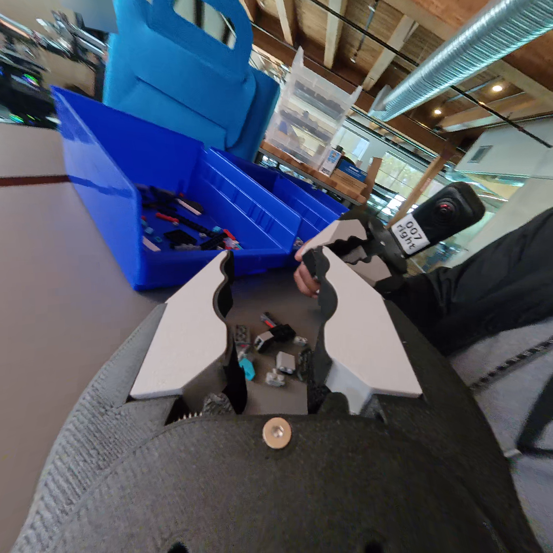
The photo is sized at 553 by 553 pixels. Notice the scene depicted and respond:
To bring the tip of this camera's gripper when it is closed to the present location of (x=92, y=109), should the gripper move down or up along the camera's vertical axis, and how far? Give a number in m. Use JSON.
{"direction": "up", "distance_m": 0.211}

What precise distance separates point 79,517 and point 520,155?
6.049m

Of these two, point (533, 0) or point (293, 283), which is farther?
point (533, 0)

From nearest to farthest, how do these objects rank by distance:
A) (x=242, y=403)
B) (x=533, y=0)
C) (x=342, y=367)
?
(x=342, y=367), (x=242, y=403), (x=533, y=0)

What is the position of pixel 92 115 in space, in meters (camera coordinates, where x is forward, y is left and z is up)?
(0.319, 0.253, 0.222)

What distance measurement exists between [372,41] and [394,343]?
6538 millimetres

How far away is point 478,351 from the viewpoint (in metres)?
0.307

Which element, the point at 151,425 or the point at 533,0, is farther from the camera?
the point at 533,0

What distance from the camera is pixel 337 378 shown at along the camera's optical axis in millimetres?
69

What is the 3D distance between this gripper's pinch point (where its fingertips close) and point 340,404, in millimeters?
107

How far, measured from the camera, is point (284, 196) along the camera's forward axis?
60.4 centimetres

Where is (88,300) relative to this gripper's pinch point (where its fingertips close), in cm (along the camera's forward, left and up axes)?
(4.2, 15.8, -3.7)

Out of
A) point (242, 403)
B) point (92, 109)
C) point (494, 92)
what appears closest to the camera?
point (242, 403)

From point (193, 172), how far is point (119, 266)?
0.961ft

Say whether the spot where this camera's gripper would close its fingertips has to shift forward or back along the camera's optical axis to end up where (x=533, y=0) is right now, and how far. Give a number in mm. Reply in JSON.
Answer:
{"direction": "forward", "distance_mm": 1456}

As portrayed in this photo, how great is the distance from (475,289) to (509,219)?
195.85 inches

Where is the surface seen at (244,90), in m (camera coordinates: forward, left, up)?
(0.462, 0.065, 0.370)

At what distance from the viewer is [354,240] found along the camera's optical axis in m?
0.228

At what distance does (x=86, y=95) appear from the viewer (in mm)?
3066

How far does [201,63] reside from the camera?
0.439m

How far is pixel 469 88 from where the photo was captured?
13.230 feet

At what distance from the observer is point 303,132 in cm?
152.3

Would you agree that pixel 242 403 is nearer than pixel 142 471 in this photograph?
No

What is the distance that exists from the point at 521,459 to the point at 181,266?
371 mm

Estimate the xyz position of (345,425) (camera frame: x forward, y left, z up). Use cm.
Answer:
(5.2, -1.5, -3.3)

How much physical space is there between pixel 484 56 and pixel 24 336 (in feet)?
12.356

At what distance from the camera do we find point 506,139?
14.016 feet
